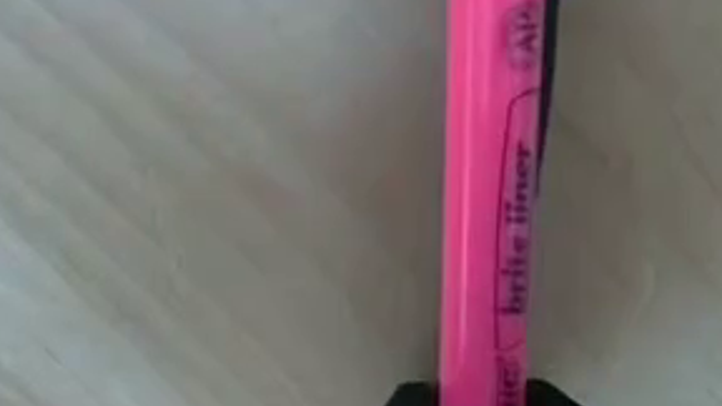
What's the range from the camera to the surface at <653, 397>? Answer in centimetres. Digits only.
11.2

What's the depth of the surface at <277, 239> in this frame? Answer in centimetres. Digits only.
11.1

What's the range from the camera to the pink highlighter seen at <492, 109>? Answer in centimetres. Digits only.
8.5

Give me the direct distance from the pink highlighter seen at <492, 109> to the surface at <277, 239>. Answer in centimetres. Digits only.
3.9

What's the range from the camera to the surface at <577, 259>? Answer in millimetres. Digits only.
107

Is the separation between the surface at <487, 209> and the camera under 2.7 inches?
No

